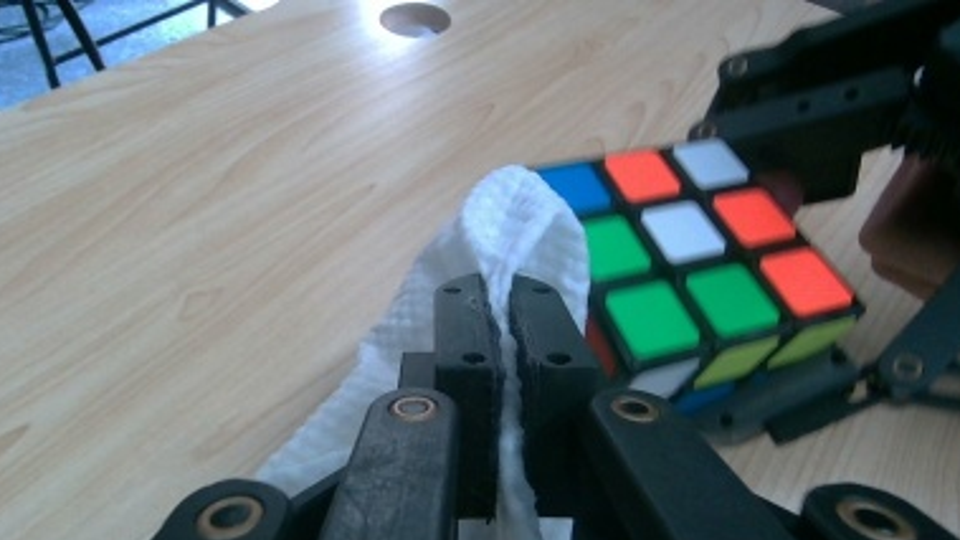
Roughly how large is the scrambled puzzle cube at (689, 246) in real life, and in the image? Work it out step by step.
True span ≈ 5.8 cm
Endpoints: (645, 151), (750, 378)
Span in pixels = √((750 − 645)² + (378 − 151)²) = 250 px
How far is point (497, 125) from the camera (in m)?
0.31
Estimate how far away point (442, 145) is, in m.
0.30
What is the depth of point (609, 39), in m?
0.38
